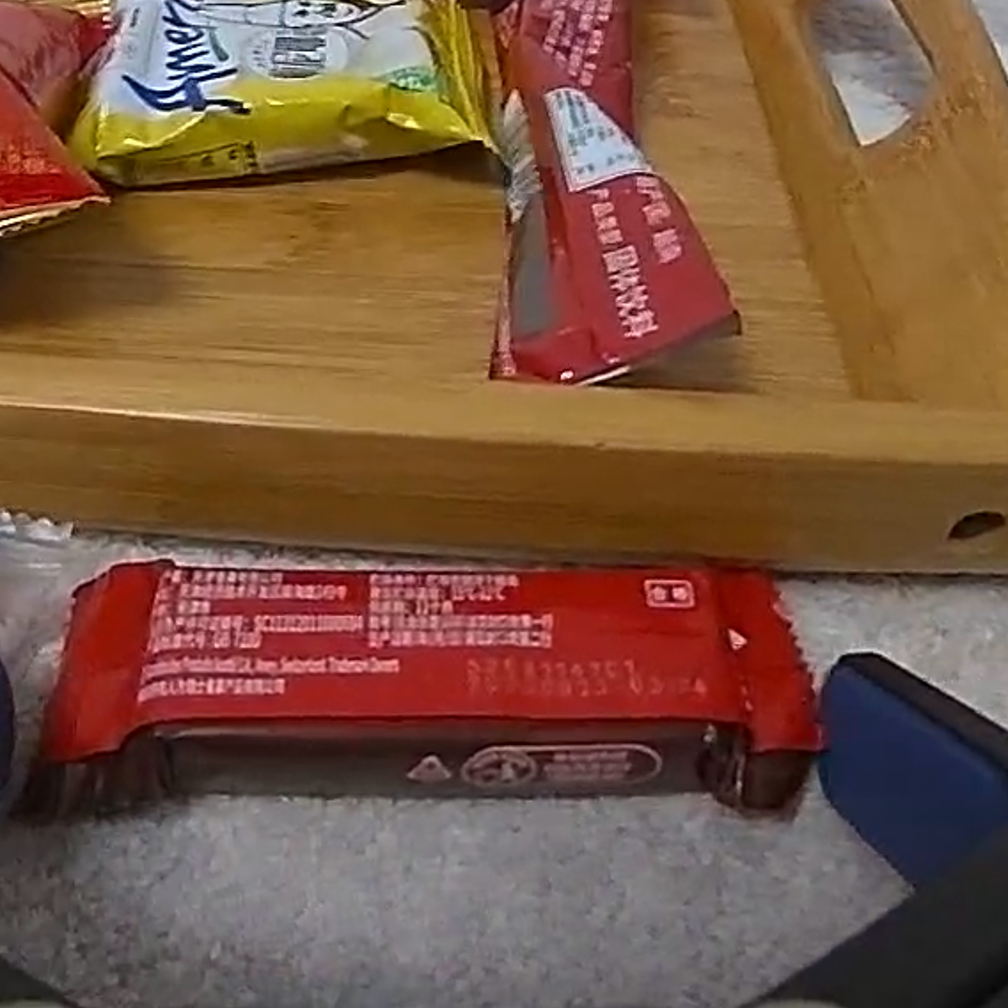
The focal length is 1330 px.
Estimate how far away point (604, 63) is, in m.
0.246
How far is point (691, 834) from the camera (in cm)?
14.9
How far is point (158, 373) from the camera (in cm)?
16.3
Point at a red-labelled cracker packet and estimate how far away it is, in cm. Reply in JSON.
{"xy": [389, 684], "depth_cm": 14.6}
